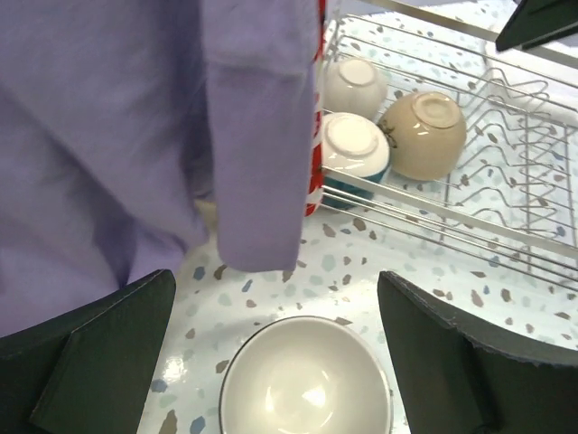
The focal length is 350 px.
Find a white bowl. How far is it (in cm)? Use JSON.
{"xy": [305, 375], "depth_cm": 29.0}
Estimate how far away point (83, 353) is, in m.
0.08
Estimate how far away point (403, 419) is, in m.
0.34
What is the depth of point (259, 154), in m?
0.16
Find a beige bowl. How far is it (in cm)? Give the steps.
Pixel: (422, 126)
Edge pixels: (412, 94), (439, 178)
Apparent size = √((439 − 412)² + (178 − 94)²) = 88 px
Actual size ≈ 10.9 cm
Distance = focal length × actual size / apparent size = 350 × 10.9 / 88 = 43.4 cm
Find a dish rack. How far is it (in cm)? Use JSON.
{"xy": [502, 210], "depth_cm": 47.3}
